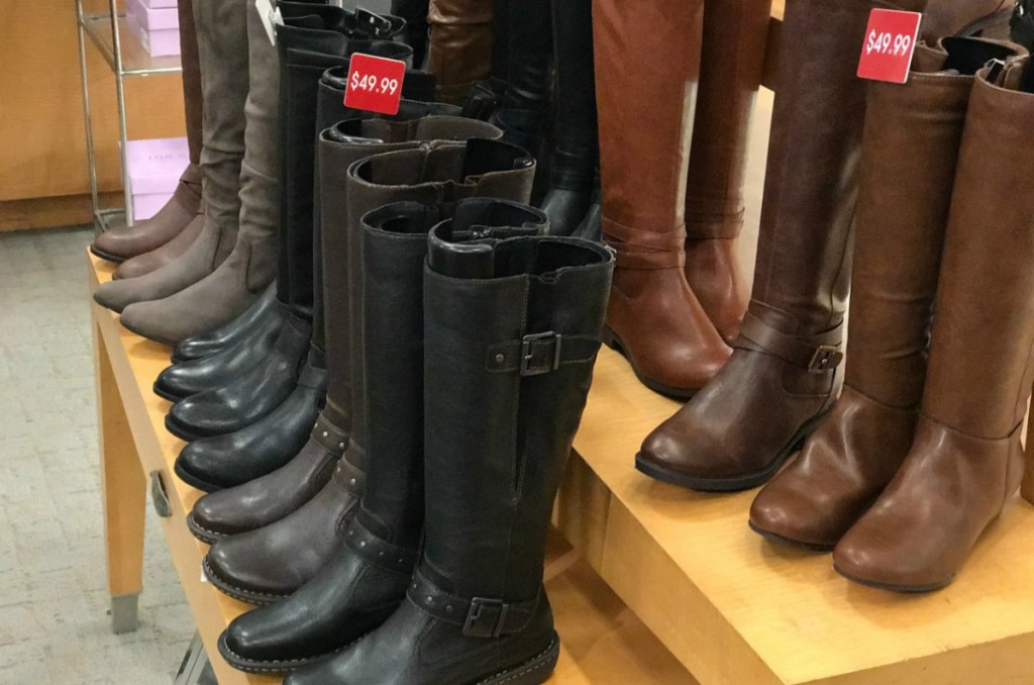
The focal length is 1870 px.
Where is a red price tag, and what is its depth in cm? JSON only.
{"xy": [890, 45], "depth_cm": 144.6}
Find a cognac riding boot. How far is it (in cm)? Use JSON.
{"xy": [884, 299], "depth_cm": 152.0}
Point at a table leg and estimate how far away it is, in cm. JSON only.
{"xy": [121, 496], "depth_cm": 247.1}
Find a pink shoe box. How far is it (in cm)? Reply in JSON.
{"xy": [154, 172], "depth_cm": 301.9}
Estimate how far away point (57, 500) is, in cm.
277.8
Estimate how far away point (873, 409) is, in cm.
155.2
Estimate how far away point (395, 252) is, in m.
1.499
